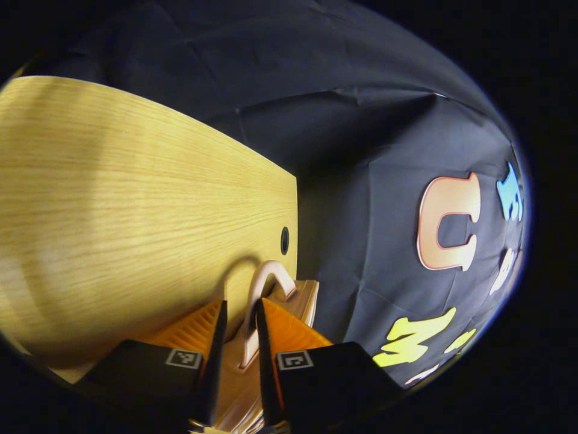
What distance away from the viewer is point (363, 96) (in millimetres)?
338

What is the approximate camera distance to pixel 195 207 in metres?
0.105

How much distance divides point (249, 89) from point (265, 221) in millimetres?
326

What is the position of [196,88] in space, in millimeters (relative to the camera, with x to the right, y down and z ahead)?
(-173, -312, 278)

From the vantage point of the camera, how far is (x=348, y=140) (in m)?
0.402

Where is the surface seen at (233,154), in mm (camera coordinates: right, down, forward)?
(-45, -60, 148)

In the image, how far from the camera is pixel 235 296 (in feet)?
0.512

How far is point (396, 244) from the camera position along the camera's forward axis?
408 mm

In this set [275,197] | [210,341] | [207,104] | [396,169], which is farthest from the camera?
[396,169]

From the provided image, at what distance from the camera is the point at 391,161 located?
0.391 metres

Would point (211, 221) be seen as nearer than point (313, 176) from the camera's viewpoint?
Yes

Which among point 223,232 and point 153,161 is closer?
point 153,161

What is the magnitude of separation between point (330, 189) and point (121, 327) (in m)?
0.438

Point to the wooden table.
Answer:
(106,210)

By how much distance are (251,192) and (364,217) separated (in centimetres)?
31.4

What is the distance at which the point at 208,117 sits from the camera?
383mm

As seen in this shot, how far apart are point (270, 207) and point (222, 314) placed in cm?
17.2

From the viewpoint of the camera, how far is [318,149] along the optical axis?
423 mm
